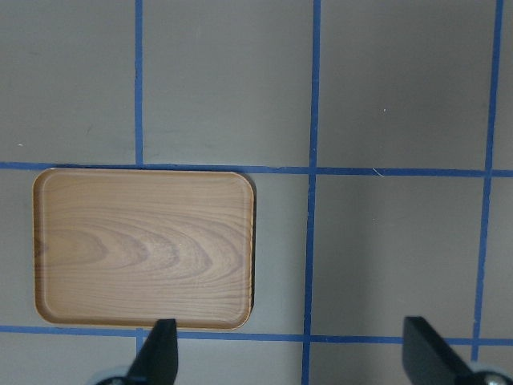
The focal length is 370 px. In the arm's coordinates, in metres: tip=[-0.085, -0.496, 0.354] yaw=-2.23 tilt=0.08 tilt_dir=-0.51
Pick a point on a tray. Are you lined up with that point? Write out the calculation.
Tray: pixel (138, 248)
Going straight down, the gripper lands at: (273, 226)
Offset right in the image ≈ -0.194 m
Offset up in the image ≈ -0.026 m
Image right, in the arm's axes = (cos(yaw), sin(yaw)) = (cos(-2.23), sin(-2.23)) = (-0.612, -0.790)
Image up, in the arm's axes = (-sin(yaw), cos(yaw)) = (0.790, -0.612)
Move = offset right * image right + offset up * image up = -0.194 * (-0.612, -0.790) + (-0.026) * (0.790, -0.612) = (0.098, 0.169) m
New position = tip + move = (-0.085, -0.496) + (0.098, 0.169) = (0.013, -0.327) m
Distance to move = sqrt(0.098^2 + 0.169^2) = 0.195 m
Lined up (within 0.02 m)? 0.195 >= 0.02, so no
